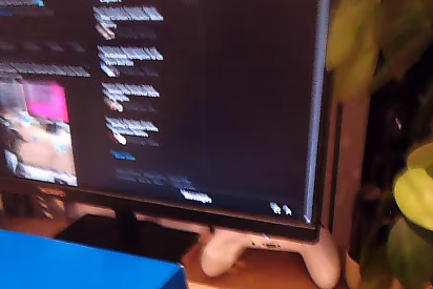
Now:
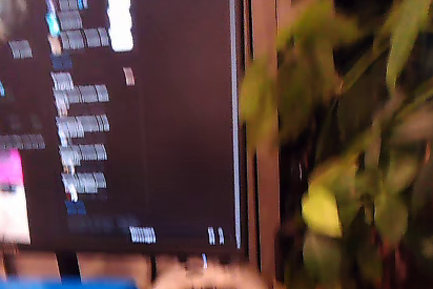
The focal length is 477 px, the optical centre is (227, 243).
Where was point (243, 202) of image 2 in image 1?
[319, 170]
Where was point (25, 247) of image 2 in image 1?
[73, 188]
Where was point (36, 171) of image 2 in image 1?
[79, 105]
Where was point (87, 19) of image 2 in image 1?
out of view
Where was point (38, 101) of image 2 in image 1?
[80, 18]
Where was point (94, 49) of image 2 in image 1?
out of view
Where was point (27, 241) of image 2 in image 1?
[72, 182]
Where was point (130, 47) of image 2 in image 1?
out of view
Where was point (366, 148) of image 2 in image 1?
out of view
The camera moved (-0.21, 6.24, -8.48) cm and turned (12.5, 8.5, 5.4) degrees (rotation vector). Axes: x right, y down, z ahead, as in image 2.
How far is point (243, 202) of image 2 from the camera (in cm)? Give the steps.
In image 1: (319, 170)
Lens distortion: small
With the camera's turn undone = (319, 170) rotated by (-12.5, -8.5, -5.4) degrees = (244, 270)
Shift in y = 270 - 202 = 68 px
Pixels from centre = 270 - 243 = 27 px
Depth = (focal length · move down - pixels from centre · move ahead) / shift = (477 · 6.24 - 27 · (-8.48)) / 68 = (2976.48 - (-228.96)) / 68 = 3205.44 / 68 = 47.1 cm
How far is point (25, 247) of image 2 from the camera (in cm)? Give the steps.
In image 1: (73, 188)
Lens distortion: small
With the camera's turn undone = (73, 188) rotated by (-12.5, -8.5, -5.4) degrees = (-10, 312)
Shift in y = 312 - 247 = 65 px
Pixels from centre = 312 - 243 = 69 px
Depth = (focal length · move down - pixels from centre · move ahead) / shift = (477 · 6.24 - 69 · (-8.48)) / 65 = (2976.48 - (-585.12)) / 65 = 3561.6 / 65 = 54.8 cm
